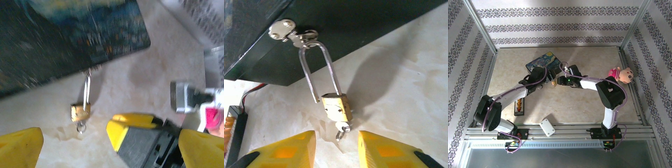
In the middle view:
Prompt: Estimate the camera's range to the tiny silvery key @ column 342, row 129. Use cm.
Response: Roughly 14.6 cm from the viewpoint.

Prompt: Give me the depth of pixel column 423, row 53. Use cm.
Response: I'd estimate 11.0 cm.

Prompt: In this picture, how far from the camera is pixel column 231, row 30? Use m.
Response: Around 0.149 m.

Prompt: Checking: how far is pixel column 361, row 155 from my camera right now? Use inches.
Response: Maybe 3.4 in.

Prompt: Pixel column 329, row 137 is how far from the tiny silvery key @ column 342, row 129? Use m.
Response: About 0.021 m, straight-line.

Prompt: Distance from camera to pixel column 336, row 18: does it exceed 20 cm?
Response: No

